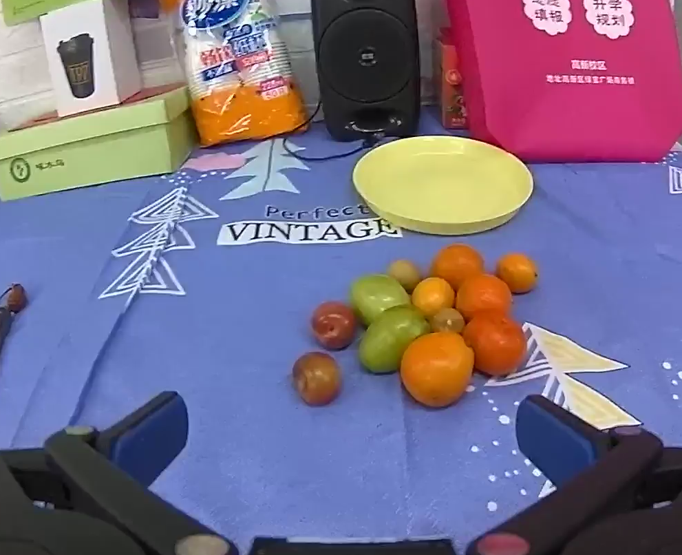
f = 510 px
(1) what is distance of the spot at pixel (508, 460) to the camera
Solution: around 25.9 cm
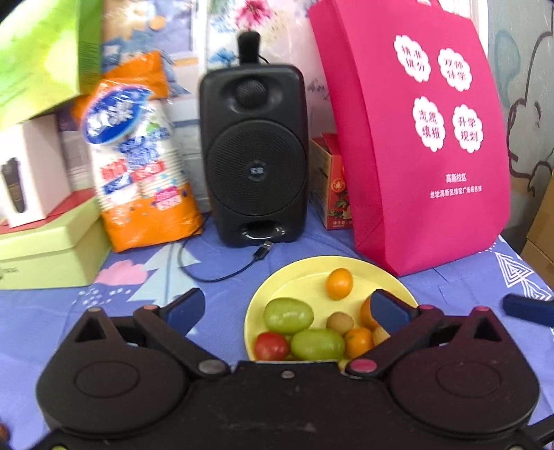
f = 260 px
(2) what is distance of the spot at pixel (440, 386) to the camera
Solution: around 4.5 cm
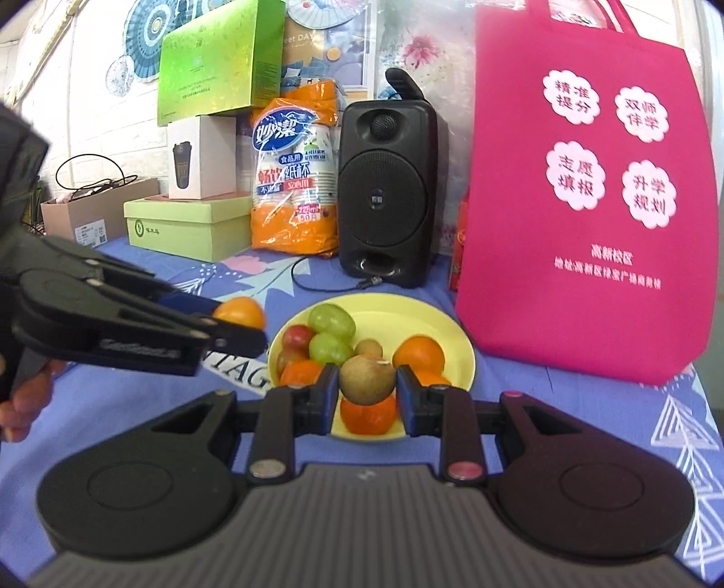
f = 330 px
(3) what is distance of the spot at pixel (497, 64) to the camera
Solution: around 28.9 cm
